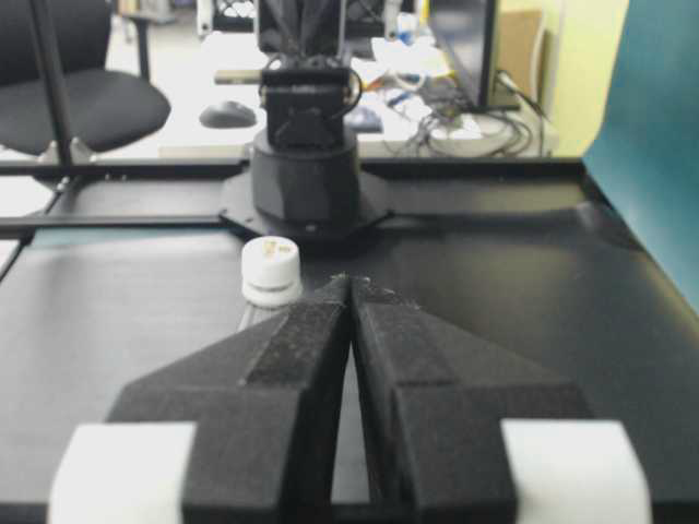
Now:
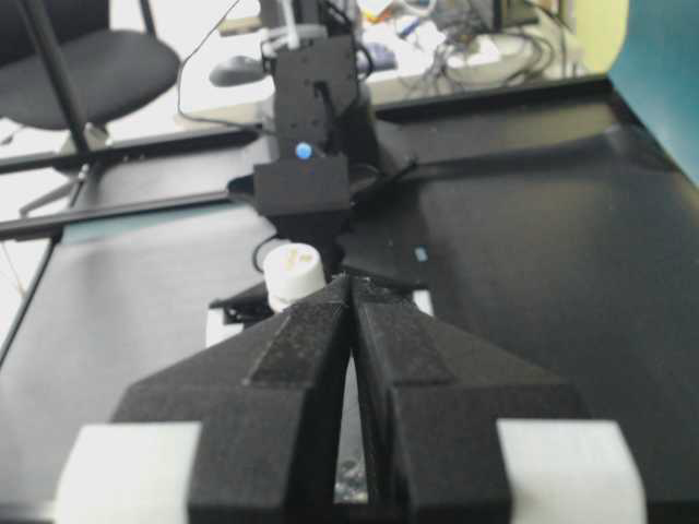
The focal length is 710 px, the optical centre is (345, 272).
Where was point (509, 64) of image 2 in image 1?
[489, 142]
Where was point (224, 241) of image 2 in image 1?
[196, 263]
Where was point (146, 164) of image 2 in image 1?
[127, 185]
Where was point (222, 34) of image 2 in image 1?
[216, 82]
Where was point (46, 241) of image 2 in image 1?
[15, 242]
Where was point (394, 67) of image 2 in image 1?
[380, 131]
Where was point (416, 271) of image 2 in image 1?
hidden
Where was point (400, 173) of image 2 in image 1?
[377, 219]
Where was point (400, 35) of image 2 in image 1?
[388, 103]
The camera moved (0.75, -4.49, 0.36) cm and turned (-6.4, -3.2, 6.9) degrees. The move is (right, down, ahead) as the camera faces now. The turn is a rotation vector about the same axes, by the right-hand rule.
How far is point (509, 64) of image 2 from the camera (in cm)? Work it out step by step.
Match in image 1: (489, 142)
Lens distortion: small
Without the rotation = (489, 142) rotated by (6.4, 3.2, -6.9) degrees = (513, 36)
Shift in y = 36 - 64 = -28 px
Pixels from centre = 36 - 272 = -236 px
Depth = (focal length * move down - pixels from centre * move ahead) / shift = (710 * (-4.49) - (-236) * 0.36) / (-28) = (-3187.9 - (-84.96)) / (-28) = -3102.94 / (-28) = 110.8 cm
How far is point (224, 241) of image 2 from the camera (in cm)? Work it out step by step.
Match in image 1: (196, 263)
Lens distortion: small
Without the rotation = (196, 263) rotated by (6.4, 3.2, -6.9) degrees = (231, 200)
Shift in y = 200 - 241 = -41 px
Pixels from centre = 200 - 272 = -72 px
Depth = (focal length * move down - pixels from centre * move ahead) / shift = (710 * (-4.49) - (-72) * 0.36) / (-41) = (-3187.9 - (-25.92)) / (-41) = -3161.98 / (-41) = 77.1 cm
